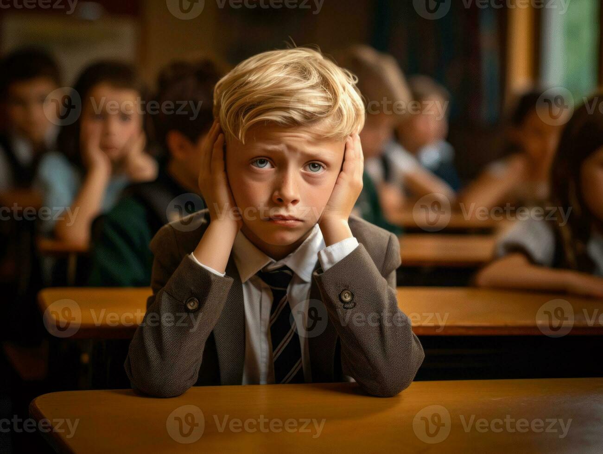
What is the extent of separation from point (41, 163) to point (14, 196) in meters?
0.34

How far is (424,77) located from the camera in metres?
7.03

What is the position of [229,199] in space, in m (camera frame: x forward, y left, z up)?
(1.25, 0.13, 0.05)

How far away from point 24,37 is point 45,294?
21.9ft

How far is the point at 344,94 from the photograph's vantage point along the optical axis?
1243 mm

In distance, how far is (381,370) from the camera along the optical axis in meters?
1.13

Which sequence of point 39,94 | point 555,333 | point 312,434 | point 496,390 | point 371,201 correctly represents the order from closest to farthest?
point 312,434
point 496,390
point 555,333
point 371,201
point 39,94

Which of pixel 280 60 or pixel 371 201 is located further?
pixel 371 201

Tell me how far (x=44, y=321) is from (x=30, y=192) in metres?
3.13

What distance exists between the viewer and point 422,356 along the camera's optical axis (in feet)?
3.95

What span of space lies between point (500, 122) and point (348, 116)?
598 cm

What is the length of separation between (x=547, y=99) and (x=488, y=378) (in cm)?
252

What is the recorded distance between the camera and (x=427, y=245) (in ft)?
9.93

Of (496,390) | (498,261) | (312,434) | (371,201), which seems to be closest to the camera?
(312,434)

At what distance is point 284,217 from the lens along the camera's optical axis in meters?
1.20

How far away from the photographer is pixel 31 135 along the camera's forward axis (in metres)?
4.69

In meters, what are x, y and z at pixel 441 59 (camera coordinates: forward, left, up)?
(6.99, -1.44, 1.73)

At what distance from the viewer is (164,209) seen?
215 centimetres

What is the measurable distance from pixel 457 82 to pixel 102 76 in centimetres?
453

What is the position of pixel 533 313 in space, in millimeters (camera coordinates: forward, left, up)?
(1534, -525, -197)

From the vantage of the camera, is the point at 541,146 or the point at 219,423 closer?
the point at 219,423

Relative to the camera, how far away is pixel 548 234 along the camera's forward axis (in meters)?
1.94

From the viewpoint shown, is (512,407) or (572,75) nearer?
(512,407)
